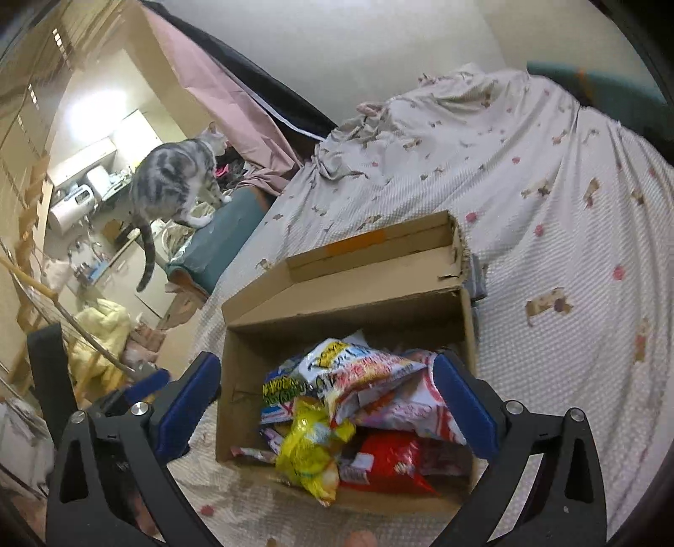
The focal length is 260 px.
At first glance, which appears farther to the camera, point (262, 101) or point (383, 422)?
point (262, 101)

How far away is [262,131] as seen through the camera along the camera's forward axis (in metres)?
1.002

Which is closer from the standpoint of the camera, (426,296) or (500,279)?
(426,296)

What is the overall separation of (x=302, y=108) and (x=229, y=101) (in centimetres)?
37.7

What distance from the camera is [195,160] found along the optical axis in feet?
1.903

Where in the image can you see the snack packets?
(337, 400)

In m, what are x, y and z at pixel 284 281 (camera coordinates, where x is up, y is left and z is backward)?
(-0.005, 0.074, -0.453)

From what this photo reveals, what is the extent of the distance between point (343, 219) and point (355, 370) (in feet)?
1.670

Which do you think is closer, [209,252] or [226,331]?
[226,331]

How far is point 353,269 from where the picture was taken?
41.1cm

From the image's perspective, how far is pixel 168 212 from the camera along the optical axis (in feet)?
1.749

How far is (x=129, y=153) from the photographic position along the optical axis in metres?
2.110

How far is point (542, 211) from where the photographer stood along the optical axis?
313 millimetres

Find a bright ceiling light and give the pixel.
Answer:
(91, 112)

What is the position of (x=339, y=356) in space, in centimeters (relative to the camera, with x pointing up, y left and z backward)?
(-6.6, -1.0, -21.5)

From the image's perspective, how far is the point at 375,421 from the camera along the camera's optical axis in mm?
197

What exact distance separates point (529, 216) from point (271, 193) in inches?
33.49

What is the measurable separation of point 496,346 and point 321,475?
24.6cm

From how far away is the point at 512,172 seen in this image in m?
0.417
